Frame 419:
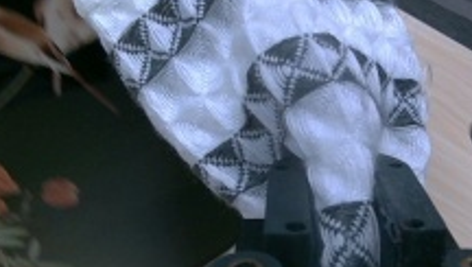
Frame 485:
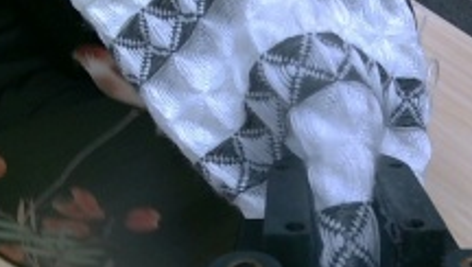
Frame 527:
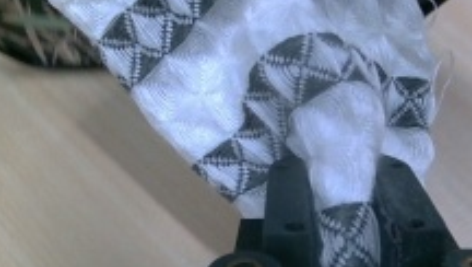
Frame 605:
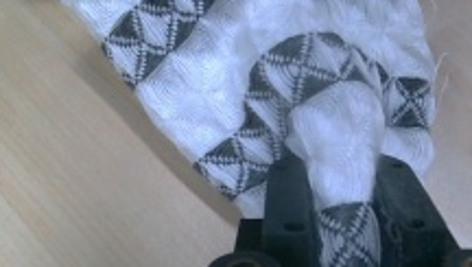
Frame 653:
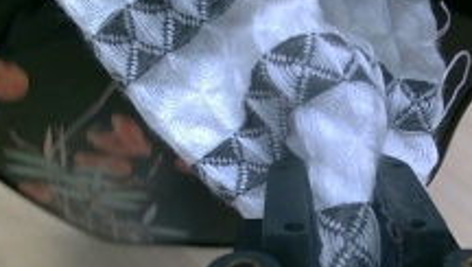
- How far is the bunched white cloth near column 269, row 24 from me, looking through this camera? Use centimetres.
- roughly 9.9 cm
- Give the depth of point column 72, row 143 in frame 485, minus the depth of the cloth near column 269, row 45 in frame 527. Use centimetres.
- 9.6 cm
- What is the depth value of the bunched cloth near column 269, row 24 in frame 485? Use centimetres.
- roughly 9.8 cm
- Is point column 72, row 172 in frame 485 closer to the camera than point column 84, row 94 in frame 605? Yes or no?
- no
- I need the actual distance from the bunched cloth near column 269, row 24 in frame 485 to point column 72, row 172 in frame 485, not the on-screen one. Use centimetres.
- roughly 13.6 cm
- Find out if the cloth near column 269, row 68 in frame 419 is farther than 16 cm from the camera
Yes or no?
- no
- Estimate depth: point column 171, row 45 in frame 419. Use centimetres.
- roughly 10.2 cm
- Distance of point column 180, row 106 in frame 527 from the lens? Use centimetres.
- roughly 9.9 cm
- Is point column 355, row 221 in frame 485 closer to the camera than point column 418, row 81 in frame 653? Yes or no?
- yes
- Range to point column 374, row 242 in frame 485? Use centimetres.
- roughly 8.4 cm
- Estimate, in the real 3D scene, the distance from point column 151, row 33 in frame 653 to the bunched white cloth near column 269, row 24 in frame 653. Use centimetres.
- roughly 2.4 cm
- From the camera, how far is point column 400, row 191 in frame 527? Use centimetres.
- roughly 8.3 cm
